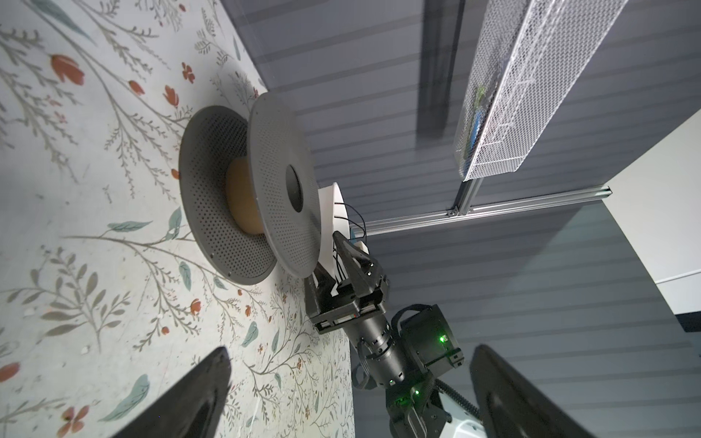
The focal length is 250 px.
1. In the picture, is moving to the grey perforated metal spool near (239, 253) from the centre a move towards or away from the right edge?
away from
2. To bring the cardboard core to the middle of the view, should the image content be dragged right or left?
right
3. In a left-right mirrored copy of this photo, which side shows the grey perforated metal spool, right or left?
right
